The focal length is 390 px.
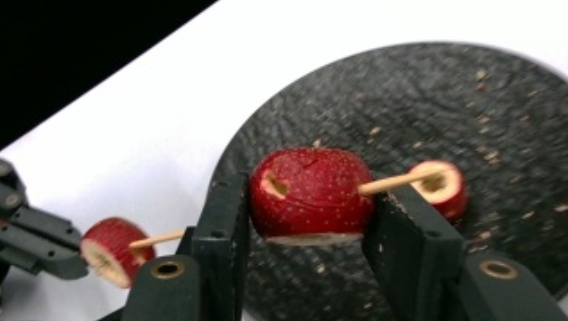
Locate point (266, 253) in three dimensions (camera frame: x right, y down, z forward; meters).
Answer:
(-0.010, 0.050, 0.209)

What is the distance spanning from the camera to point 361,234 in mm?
95

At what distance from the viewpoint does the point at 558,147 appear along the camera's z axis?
0.184 metres

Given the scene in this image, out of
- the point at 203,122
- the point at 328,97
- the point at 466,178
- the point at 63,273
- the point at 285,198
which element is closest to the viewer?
the point at 285,198

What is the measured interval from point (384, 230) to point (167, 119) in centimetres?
32.7

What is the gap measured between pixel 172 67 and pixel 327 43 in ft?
0.642

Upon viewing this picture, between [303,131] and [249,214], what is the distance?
174mm

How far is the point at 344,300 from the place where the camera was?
0.572 ft

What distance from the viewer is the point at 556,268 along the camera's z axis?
147mm

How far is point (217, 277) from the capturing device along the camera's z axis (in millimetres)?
72

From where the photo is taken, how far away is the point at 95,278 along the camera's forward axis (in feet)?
0.878

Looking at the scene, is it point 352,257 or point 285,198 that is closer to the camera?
point 285,198

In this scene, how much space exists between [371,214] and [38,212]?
170mm

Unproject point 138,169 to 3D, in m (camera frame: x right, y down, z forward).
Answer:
(-0.128, 0.008, 0.341)

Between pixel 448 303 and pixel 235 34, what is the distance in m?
0.426

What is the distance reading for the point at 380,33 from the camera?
339 millimetres

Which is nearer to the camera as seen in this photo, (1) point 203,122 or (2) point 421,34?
(2) point 421,34

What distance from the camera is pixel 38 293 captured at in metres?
0.279

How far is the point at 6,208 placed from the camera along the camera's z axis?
7.29 inches

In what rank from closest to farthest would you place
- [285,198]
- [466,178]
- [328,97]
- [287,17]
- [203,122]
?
[285,198]
[466,178]
[328,97]
[203,122]
[287,17]

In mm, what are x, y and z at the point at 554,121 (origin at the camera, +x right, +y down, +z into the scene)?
(133, -19, 194)

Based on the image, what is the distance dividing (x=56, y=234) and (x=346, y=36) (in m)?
0.282

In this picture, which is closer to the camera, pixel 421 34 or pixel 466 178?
pixel 466 178
